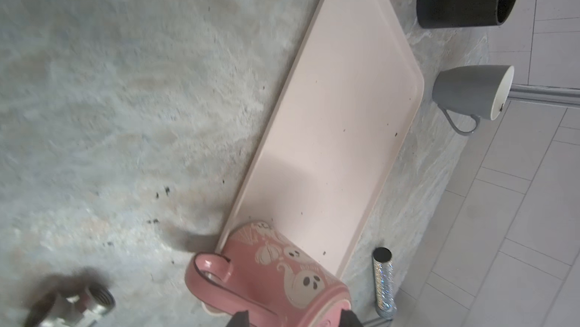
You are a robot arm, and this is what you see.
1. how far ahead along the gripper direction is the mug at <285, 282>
9 centimetres
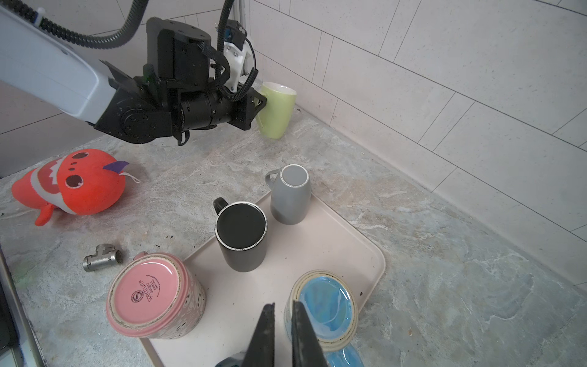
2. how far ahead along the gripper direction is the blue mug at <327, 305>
10 centimetres
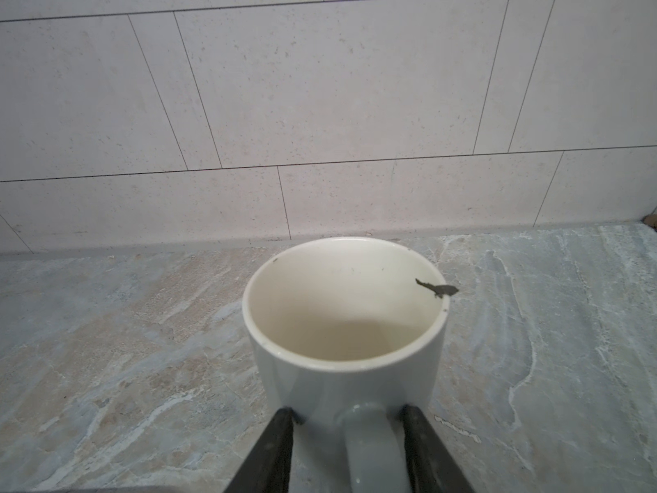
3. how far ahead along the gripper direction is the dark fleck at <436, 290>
3 centimetres
